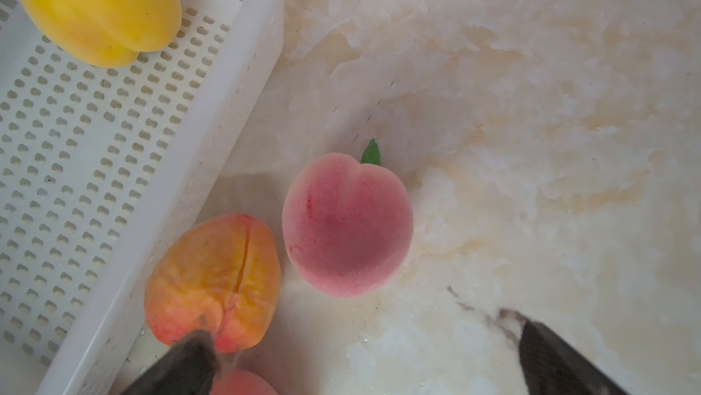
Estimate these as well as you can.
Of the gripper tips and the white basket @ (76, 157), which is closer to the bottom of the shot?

The gripper tips

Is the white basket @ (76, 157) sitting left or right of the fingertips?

Left

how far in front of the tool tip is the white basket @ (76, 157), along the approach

14.6 cm

